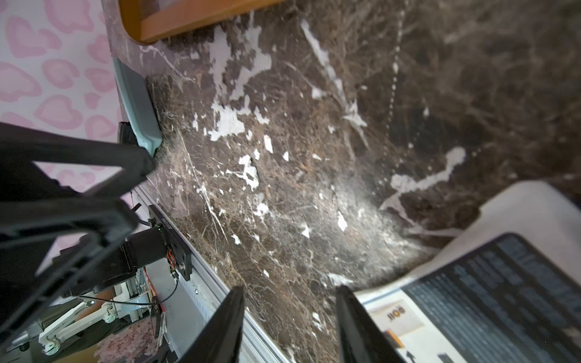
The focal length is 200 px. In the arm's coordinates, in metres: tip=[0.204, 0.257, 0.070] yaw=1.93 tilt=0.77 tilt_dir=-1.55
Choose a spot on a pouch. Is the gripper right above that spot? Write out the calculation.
Pouch: pixel (503, 283)
Spot straight below the gripper: (350, 245)
Gap right in the image ≈ 0.071 m
Gap up in the image ≈ 0.013 m, ignoring height (the point only appears below the landing spot because of the viewpoint)
Image right, in the arm's axes = (cos(yaw), sin(yaw)) = (cos(1.93), sin(1.93)) = (-0.352, 0.936)
Image up, in the arm's axes = (-sin(yaw), cos(yaw)) = (-0.936, -0.352)
Move = gap right × image right + gap up × image up = 0.071 × (-0.352, 0.936) + 0.013 × (-0.936, -0.352) = (-0.037, 0.062) m
Target = tip + move = (0.204, 0.257) + (-0.037, 0.062) = (0.167, 0.319) m
Length of the move = √((-0.037)² + 0.062²) = 0.072 m
Lined up (within 0.02 m)? 0.072 ≥ 0.02, so no
